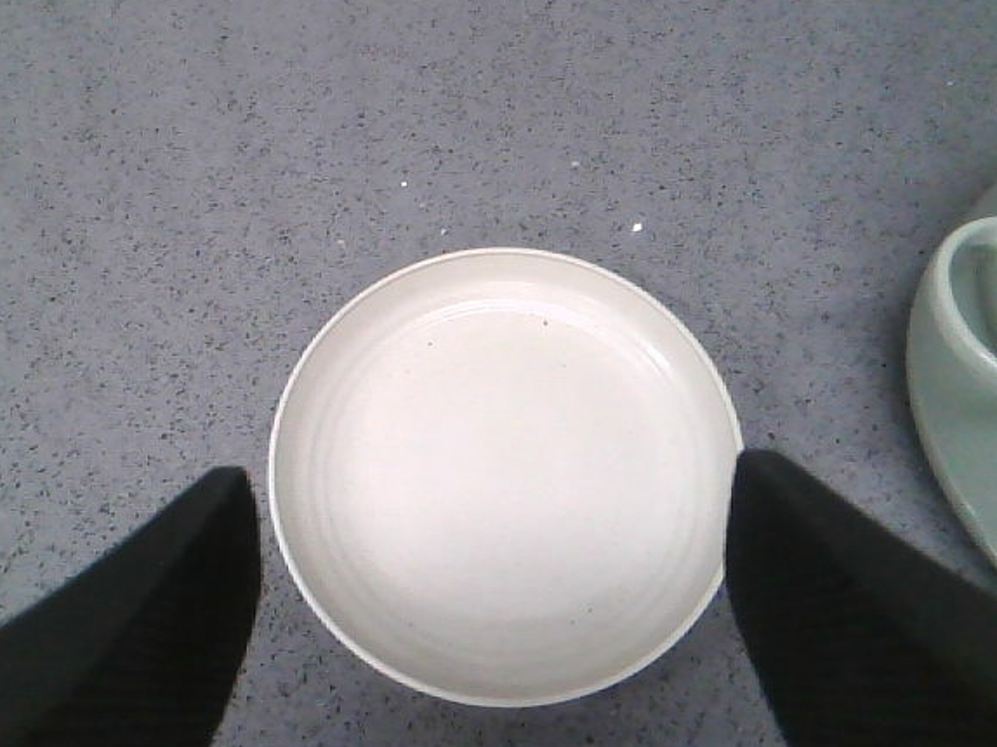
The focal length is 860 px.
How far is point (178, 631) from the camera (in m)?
0.091
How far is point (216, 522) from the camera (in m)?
0.101
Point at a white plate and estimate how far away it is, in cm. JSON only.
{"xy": [508, 442], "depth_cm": 37.6}
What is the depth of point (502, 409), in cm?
38.4
